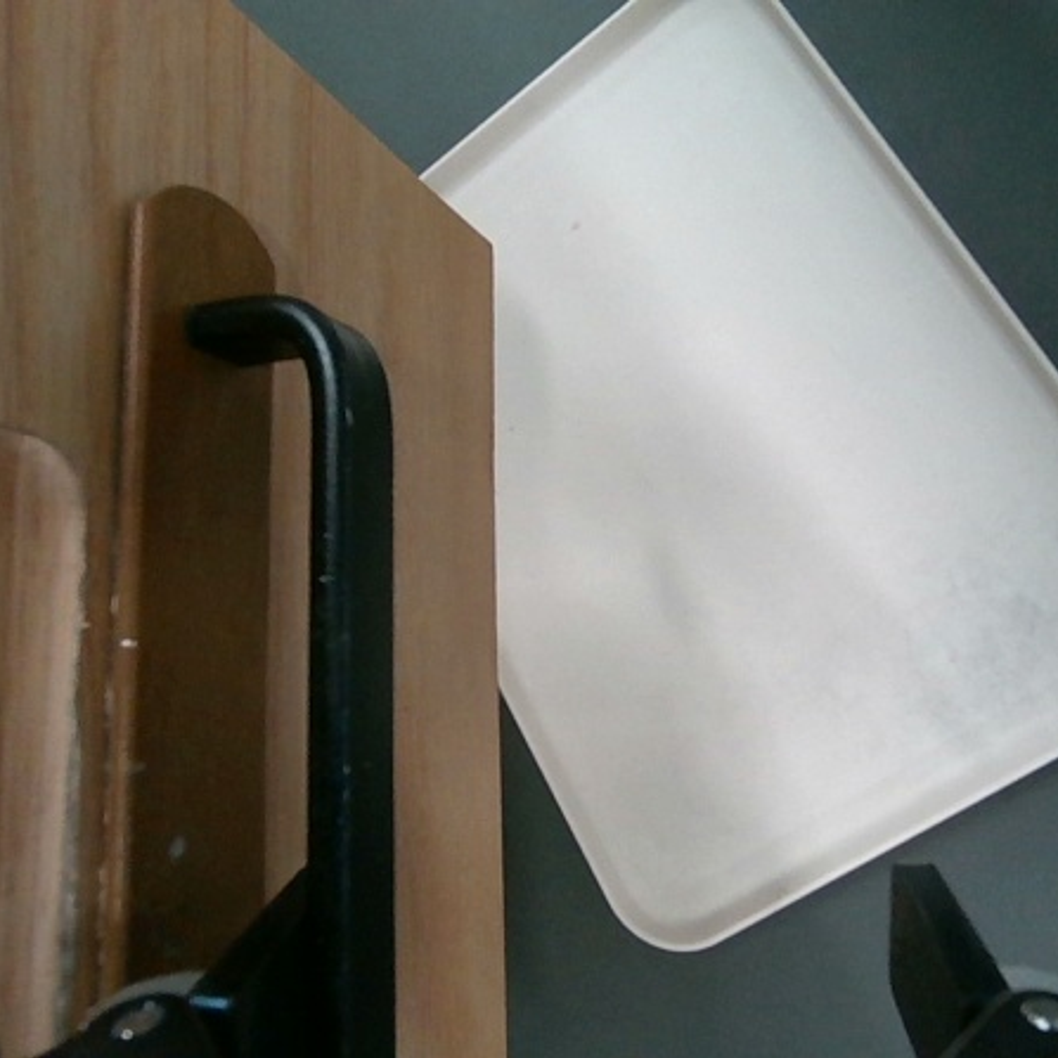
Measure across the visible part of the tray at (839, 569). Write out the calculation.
Physical span ≈ 37.8 cm
Edge pixels: (546, 73), (948, 814)
Span in pixels = √((948 − 546)² + (814 − 73)²) = 843 px
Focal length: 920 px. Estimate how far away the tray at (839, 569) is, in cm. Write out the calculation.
Depth = focal length × physical span / span in pixels = 920 × 37.8 / 843 = 41.3 cm
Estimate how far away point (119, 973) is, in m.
0.124
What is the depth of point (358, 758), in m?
0.129
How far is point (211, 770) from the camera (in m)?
0.144
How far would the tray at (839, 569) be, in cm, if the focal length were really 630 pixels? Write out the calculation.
Depth = focal length × physical span / span in pixels = 630 × 37.8 / 843 = 28.2 cm
